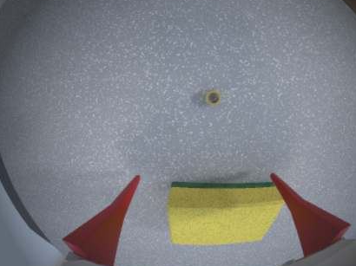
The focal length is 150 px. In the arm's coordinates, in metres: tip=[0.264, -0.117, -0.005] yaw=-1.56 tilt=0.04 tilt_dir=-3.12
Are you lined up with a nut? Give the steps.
Nut: pixel (216, 101)
Spot straight below the gripper: (206, 170)
Gap right in the picture ~ 0.005 m
Gap up in the picture ~ 0.055 m
Picture right, in the arm's axes = (cos(yaw), sin(yaw)) = (cos(-1.56), sin(-1.56)) = (0.011, -1.000)
Picture up, in the arm's axes = (-sin(yaw), cos(yaw)) = (1.000, 0.011)
Move = gap right * picture right + gap up * picture up = 0.005 * (0.011, -1.000) + 0.055 * (1.000, 0.011) = (0.055, -0.004) m
New position = tip + move = (0.264, -0.117) + (0.055, -0.004) = (0.319, -0.121) m
Distance to move = sqrt(0.055**2 + (-0.004)**2) = 0.055 m
Lined up (within 0.02 m)? 0.055 >= 0.02, so no
